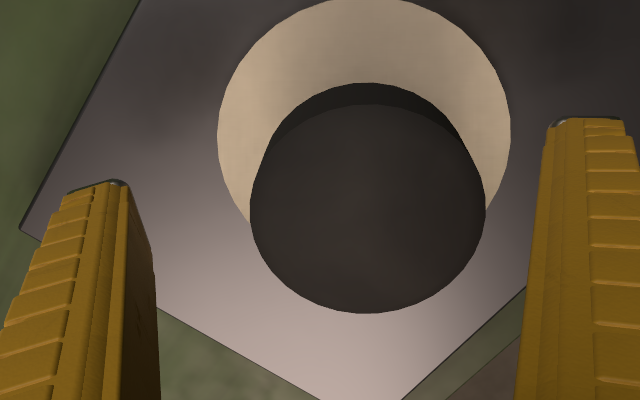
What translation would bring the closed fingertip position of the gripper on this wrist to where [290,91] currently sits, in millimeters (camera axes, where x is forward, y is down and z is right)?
(20, -34, -15)

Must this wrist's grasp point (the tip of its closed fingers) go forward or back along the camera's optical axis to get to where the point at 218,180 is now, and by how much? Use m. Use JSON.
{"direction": "forward", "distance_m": 0.038}

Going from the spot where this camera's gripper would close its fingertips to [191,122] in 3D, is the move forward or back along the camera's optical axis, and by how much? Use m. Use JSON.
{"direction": "forward", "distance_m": 0.029}

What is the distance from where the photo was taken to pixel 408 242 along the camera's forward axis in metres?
0.148

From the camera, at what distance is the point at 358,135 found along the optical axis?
13.5cm

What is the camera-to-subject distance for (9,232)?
0.242m

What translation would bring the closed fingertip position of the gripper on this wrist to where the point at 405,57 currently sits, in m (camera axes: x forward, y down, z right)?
(0.013, -0.044, 0.023)

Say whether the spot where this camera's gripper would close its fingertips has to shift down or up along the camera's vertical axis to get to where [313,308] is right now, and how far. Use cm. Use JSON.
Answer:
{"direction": "down", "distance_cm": 4.8}

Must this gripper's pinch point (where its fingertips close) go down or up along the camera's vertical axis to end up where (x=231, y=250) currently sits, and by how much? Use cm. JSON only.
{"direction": "down", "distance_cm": 2.3}

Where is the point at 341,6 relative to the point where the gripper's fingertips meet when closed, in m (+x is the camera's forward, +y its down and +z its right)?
(0.007, -0.059, 0.002)

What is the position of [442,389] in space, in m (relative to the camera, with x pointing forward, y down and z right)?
(0.270, 0.093, 0.060)

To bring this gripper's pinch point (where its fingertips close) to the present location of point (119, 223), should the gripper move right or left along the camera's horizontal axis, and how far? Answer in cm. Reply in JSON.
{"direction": "left", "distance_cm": 5.6}

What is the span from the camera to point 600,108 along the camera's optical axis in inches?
7.41

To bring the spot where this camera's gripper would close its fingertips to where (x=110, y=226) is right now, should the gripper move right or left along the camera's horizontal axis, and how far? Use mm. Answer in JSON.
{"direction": "left", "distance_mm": 57}

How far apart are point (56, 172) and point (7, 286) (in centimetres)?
8.2

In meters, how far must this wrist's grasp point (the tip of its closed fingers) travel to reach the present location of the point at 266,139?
0.041

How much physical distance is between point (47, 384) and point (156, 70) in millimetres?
128

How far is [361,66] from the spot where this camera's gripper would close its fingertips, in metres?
0.045

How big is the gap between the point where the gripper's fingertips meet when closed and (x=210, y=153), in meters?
0.058

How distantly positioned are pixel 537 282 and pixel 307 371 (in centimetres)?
17.2
